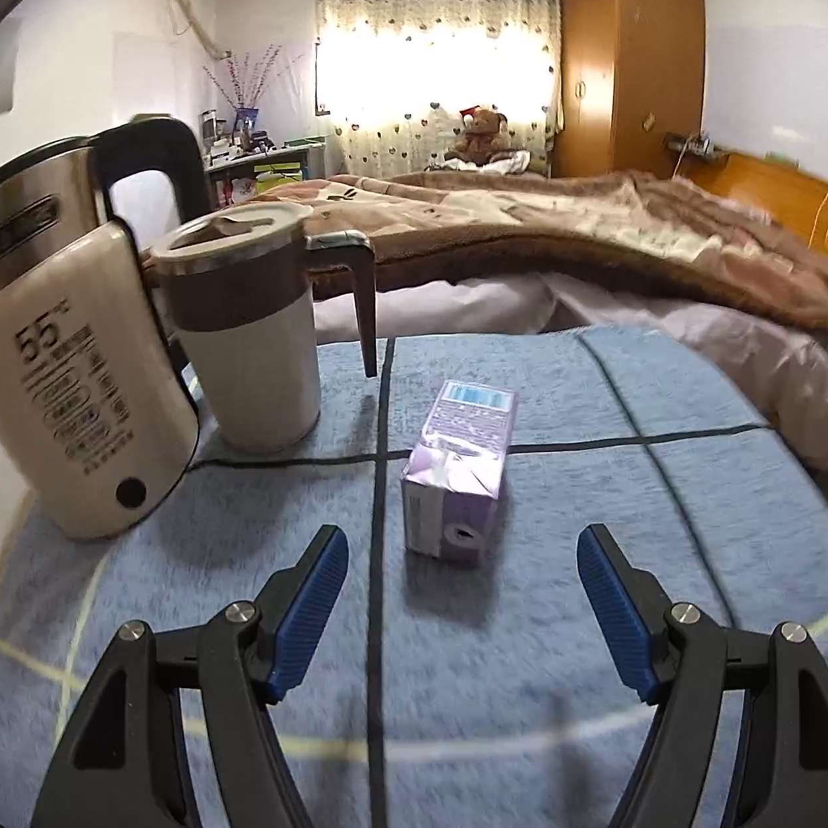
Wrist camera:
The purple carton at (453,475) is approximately 4 cm in width.
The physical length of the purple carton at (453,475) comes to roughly 8 cm.
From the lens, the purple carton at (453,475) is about 15 cm away.
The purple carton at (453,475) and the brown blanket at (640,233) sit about 103 cm from each other.
